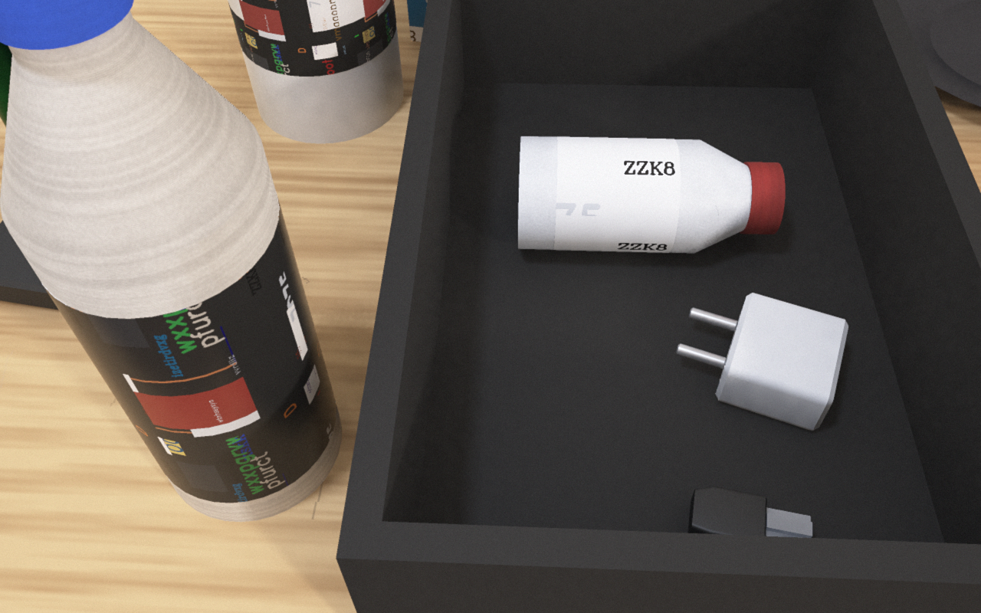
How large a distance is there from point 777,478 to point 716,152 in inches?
5.19

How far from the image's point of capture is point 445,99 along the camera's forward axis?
1.184 ft

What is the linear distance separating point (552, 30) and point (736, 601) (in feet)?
0.966

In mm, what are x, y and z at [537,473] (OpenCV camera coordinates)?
(17, 60, 313)

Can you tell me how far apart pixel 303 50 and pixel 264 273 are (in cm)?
19.1

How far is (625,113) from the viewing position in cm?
43.8

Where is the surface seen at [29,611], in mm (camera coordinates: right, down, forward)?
(-152, 101, 288)

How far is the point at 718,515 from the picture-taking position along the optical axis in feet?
0.949

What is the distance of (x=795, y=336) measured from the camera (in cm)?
32.1

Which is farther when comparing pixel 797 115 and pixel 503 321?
pixel 797 115

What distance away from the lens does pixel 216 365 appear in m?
0.238

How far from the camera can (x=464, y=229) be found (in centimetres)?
38.9

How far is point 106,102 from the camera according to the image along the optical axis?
0.612 feet

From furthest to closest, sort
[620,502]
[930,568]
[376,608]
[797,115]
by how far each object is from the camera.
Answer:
[797,115], [620,502], [376,608], [930,568]

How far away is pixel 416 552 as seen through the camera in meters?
0.220

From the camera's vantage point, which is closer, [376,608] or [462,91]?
[376,608]

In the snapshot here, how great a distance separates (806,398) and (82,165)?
0.241 metres

